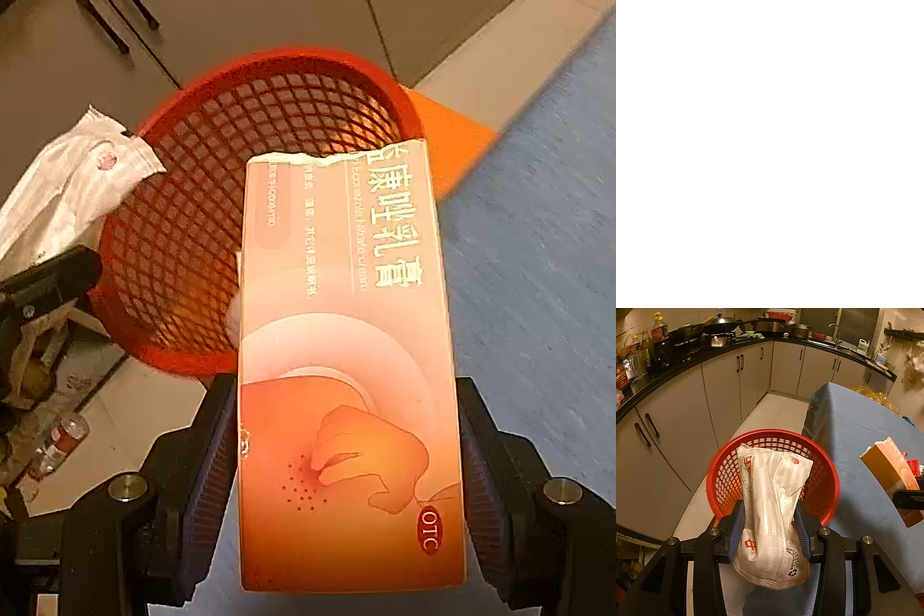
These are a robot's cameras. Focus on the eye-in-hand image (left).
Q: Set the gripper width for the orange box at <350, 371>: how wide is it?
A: ~4.3 centimeters
